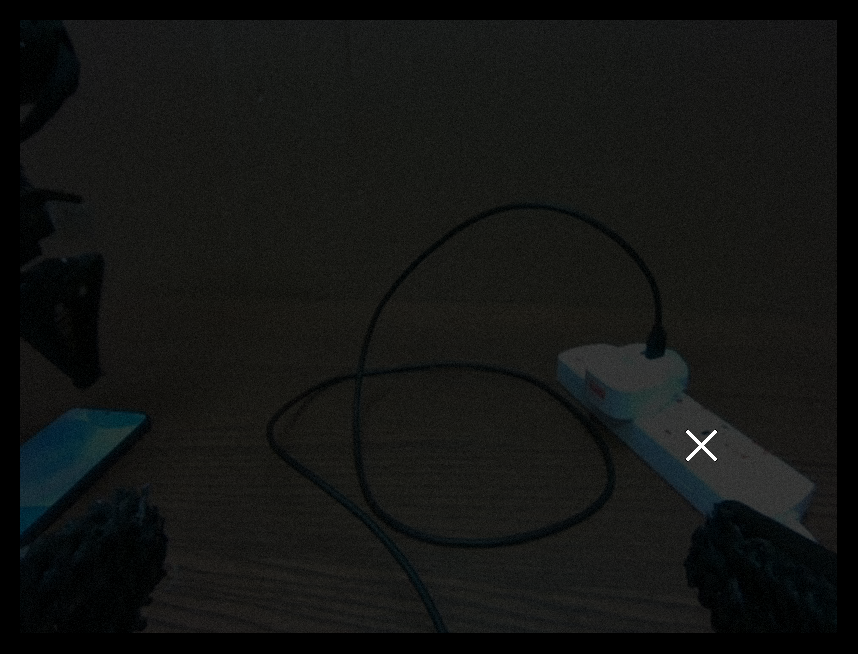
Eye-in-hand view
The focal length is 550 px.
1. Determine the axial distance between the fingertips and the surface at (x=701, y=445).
22.3 centimeters.
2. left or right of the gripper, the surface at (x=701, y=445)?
Right.
